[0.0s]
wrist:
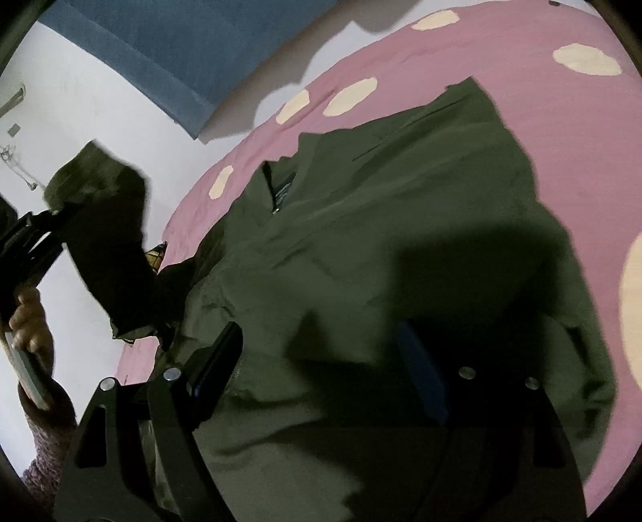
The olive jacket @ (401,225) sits 14.2 centimeters from the camera.
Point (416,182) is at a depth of 14.1 centimeters.
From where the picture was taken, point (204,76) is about 53.3 centimeters away.
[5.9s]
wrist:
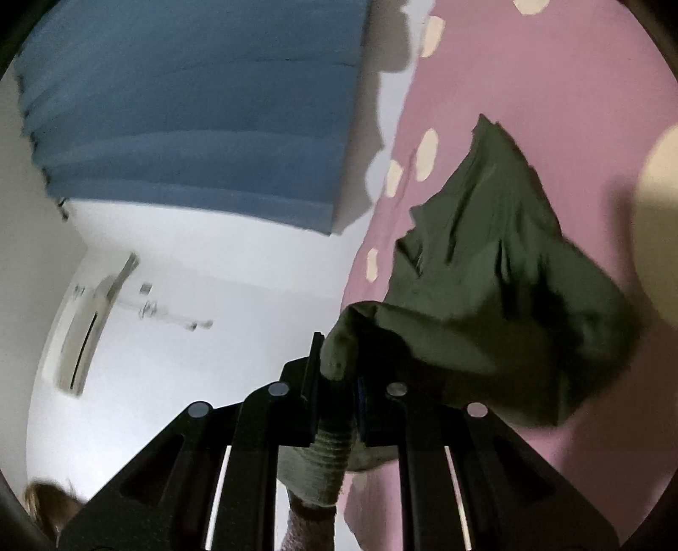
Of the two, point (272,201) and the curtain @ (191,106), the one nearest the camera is the curtain @ (191,106).
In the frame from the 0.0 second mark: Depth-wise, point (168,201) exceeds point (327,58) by 63.8 centimeters.
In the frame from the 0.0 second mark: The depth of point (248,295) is 22.3 centimeters.
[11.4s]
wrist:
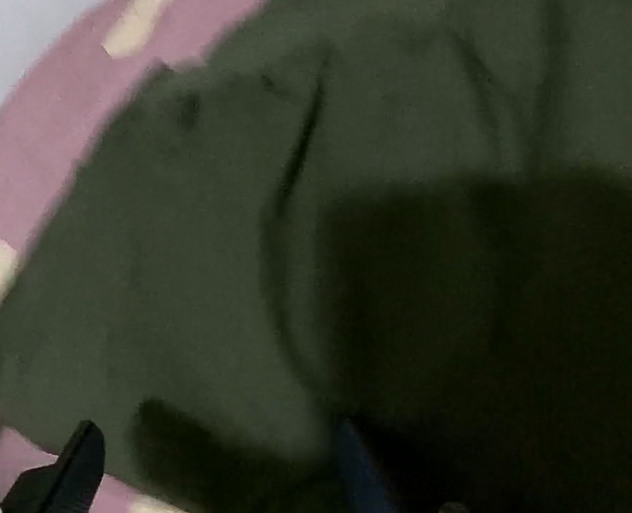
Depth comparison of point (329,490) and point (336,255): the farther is point (336,255).
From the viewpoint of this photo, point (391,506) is 7.5 centimeters away.
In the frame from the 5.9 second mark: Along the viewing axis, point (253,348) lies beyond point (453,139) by 105.2 centimeters.
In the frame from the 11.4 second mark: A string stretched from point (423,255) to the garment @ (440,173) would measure 2.8 centimeters.
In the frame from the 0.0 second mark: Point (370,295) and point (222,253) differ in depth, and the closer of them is point (370,295).
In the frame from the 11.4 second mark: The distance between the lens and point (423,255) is 12.6 centimeters.
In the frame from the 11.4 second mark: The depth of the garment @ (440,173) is 13.5 centimeters.
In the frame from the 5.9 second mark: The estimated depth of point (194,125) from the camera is 67.4 centimeters.
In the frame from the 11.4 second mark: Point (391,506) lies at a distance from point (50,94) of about 63.4 centimeters.
